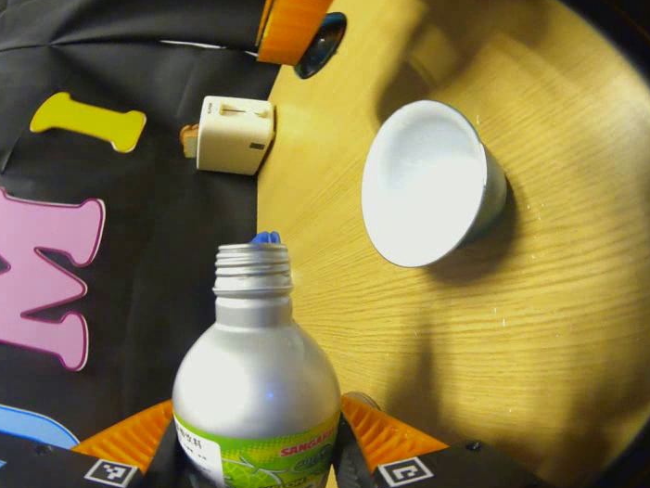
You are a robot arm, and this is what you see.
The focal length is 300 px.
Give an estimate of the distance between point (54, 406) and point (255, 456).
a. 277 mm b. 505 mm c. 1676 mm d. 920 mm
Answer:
b.
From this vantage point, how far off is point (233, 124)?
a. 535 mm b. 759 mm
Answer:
a.
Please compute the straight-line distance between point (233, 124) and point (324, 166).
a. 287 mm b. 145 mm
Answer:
a.
